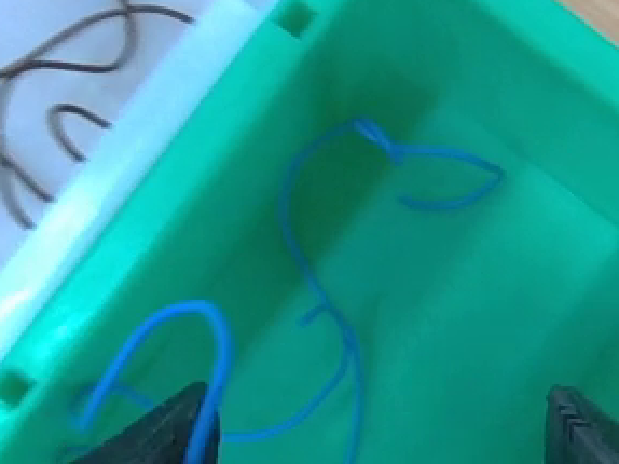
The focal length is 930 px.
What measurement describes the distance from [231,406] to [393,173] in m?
0.078

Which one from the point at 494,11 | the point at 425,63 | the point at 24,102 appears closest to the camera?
the point at 494,11

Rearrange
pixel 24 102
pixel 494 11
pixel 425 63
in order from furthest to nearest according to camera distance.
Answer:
pixel 24 102 → pixel 425 63 → pixel 494 11

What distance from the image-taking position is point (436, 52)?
0.225 meters

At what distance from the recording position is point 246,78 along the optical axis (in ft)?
0.604

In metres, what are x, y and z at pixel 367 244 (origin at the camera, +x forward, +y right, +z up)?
(0.257, 0.017, -0.004)

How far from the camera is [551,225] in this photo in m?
0.254

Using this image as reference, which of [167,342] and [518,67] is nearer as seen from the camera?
[518,67]

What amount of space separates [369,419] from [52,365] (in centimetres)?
10.1

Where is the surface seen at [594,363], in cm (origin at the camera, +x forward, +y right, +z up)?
(24.6, 7.9, -3.6)

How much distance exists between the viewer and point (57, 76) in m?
0.265

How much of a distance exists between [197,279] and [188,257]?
0.72 inches

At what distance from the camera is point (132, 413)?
0.243 meters

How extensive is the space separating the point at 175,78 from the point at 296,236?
0.082 metres

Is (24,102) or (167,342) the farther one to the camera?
(24,102)

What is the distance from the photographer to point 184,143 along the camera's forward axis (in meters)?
0.184

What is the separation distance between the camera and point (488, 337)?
0.253 m

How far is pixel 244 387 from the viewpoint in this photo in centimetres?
25.5

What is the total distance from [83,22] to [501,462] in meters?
0.164

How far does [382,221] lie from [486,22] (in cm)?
8.1

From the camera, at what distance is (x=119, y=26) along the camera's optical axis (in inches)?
10.45

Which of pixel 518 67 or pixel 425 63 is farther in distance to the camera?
pixel 425 63

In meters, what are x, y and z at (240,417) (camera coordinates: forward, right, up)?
(0.255, -0.018, -0.051)
